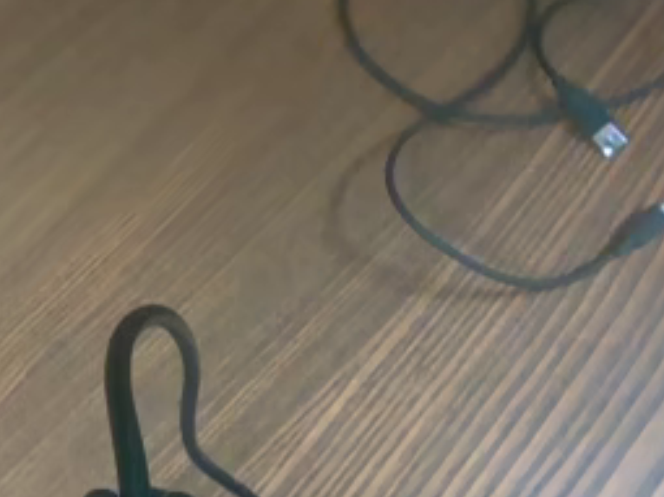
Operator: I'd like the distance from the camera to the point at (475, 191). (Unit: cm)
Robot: about 45.5 centimeters
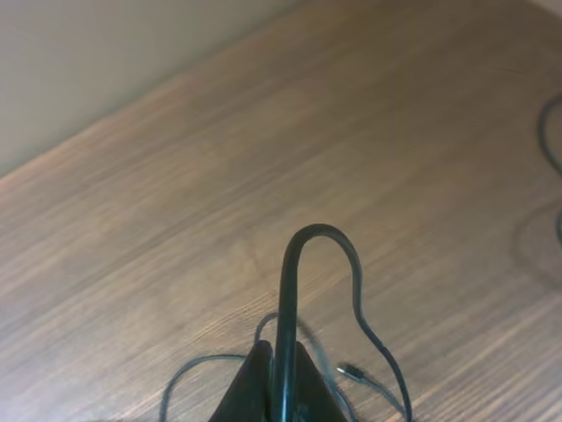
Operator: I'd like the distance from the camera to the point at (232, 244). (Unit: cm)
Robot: about 43.9 centimeters
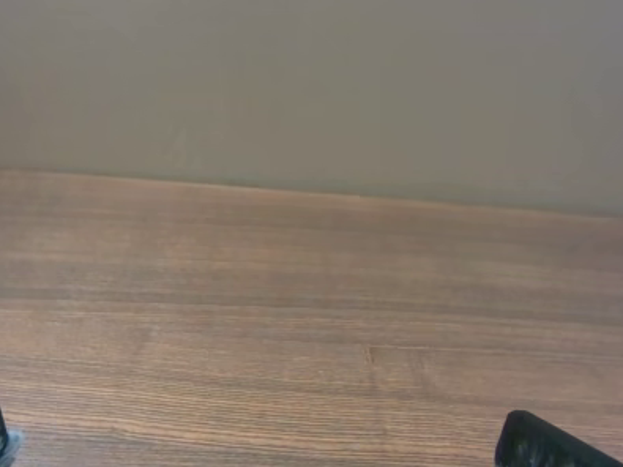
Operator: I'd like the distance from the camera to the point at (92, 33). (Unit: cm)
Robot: about 54.2 centimeters
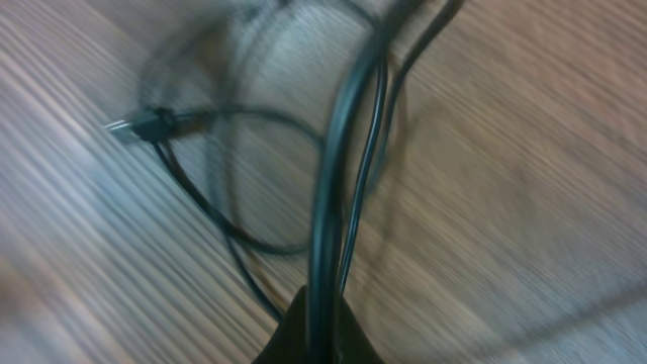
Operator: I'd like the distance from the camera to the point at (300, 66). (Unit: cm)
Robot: about 13.5 centimeters
